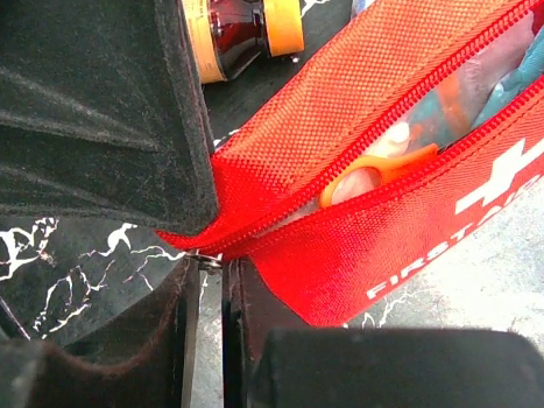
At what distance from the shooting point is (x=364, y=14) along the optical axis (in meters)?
0.122

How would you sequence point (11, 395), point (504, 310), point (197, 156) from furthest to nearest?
point (504, 310), point (197, 156), point (11, 395)

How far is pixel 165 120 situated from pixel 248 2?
0.139 meters

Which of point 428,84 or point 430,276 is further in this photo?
point 430,276

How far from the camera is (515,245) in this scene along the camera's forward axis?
0.721 feet

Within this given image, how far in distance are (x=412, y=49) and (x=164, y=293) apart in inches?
3.44

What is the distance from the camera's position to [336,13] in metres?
0.240

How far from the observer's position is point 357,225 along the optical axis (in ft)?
0.463

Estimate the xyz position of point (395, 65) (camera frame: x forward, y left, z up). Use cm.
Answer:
(12.2, -3.2, 3.6)

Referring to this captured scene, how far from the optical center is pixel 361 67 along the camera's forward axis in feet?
0.396

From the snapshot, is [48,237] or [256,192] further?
[48,237]

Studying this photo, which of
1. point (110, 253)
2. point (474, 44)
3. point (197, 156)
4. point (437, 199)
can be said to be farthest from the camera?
point (110, 253)

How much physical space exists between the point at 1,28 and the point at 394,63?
0.091 meters

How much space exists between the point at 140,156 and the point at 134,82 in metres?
0.019

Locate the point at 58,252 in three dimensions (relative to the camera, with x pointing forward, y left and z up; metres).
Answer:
(0.243, 0.117, -0.027)

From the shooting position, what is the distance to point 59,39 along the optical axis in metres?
0.074

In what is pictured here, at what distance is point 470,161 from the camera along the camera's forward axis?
0.452 feet

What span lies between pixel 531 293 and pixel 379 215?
122 millimetres

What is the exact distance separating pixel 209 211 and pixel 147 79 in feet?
0.141

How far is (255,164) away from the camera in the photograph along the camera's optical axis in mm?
119

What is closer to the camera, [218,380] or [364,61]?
[364,61]

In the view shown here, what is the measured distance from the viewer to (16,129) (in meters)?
0.085

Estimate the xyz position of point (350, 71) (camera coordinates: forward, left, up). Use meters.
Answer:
(0.120, -0.020, 0.034)
